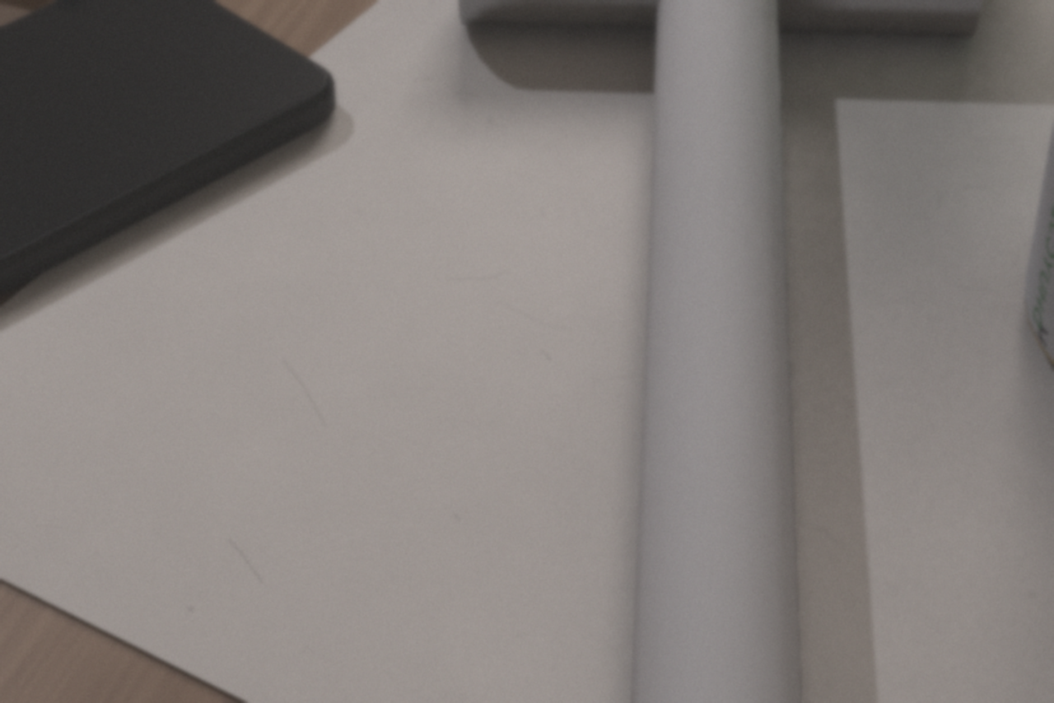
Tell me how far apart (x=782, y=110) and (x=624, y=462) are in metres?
0.111

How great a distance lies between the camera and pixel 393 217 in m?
0.426

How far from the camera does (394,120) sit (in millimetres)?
451

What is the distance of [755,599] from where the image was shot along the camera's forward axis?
1.039ft

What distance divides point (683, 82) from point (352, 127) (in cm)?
7.3

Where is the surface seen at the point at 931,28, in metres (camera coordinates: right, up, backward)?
(0.086, 0.068, -0.462)

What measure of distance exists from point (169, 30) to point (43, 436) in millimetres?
118

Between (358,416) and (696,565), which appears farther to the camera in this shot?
(358,416)

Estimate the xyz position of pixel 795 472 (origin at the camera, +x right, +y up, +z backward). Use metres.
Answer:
(0.046, -0.021, -0.371)

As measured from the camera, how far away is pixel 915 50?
0.469 m

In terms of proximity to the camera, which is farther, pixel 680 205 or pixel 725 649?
pixel 680 205

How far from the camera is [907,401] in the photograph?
0.385 metres

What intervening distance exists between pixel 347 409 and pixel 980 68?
0.544 feet

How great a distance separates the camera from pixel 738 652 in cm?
30.8

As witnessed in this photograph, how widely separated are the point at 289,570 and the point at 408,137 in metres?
0.122

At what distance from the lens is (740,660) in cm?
30.6

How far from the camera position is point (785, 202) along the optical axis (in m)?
0.429

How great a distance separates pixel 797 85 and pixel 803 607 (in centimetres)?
14.8

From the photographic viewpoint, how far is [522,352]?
0.396 meters

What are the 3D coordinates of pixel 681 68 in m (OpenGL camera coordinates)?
(0.030, 0.055, -0.423)

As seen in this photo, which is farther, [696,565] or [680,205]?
[680,205]

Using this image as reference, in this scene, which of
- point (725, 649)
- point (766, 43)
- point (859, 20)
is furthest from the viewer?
point (859, 20)

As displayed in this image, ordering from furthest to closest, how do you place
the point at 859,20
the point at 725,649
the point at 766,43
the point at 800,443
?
the point at 859,20
the point at 766,43
the point at 800,443
the point at 725,649
